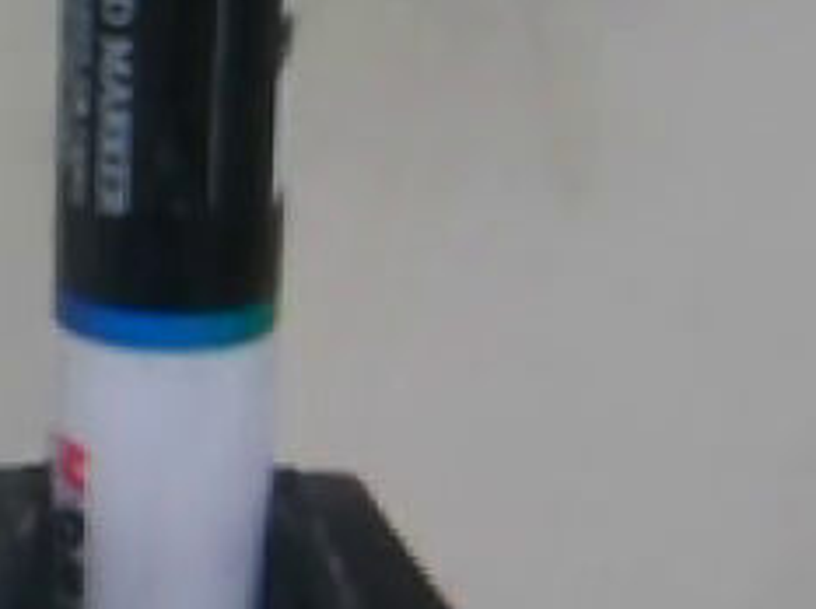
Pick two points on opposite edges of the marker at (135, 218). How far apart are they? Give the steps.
Physical size ≈ 1.3 cm
Edges: (56, 217), (277, 222)
Size in pixels = √((277 - 56)² + (222 - 217)²) = 221 px
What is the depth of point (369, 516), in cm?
10.8
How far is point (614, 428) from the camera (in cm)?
16.1
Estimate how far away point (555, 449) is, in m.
0.163
